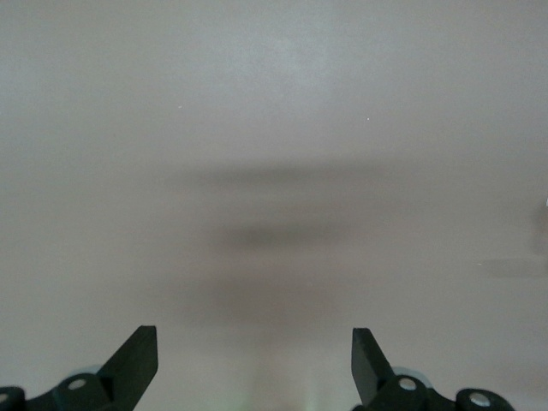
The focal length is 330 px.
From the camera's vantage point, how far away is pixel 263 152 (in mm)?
496

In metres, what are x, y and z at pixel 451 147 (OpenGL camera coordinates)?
(0.259, 0.091, -0.487)

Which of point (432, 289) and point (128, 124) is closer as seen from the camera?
point (128, 124)

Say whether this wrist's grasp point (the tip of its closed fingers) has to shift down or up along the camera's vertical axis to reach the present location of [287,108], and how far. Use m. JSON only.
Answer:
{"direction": "up", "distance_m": 0.207}

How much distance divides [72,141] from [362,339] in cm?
52.2

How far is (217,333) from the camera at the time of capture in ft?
1.945

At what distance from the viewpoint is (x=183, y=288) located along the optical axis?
56.7cm

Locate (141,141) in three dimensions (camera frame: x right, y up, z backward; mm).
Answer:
(-202, 101, -494)

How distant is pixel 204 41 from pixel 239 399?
0.627m

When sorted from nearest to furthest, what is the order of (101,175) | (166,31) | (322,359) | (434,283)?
(166,31), (101,175), (434,283), (322,359)

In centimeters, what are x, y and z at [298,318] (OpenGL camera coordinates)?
(3.8, -19.2, -58.0)

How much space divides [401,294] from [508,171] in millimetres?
252

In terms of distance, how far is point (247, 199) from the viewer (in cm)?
51.8

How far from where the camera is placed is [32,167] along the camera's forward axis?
1.670ft

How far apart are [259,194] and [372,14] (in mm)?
293

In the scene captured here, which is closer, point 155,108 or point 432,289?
point 155,108

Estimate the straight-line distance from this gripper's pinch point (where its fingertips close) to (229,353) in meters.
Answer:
0.491

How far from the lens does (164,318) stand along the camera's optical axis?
1.920ft

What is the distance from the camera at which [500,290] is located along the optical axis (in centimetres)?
55.6

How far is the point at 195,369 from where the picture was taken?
24.33 inches

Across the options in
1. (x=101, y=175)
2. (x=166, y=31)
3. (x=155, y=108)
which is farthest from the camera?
(x=101, y=175)

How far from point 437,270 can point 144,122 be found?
1.704 ft

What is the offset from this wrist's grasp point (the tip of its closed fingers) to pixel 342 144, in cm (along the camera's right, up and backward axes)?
(10.7, 15.8, -32.5)

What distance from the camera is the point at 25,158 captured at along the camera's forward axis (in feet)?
1.657

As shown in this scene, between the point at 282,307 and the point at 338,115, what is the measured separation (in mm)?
331

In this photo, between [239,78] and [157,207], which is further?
[157,207]

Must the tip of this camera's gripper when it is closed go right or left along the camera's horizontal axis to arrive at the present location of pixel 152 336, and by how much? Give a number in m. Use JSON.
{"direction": "left", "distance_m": 0.045}
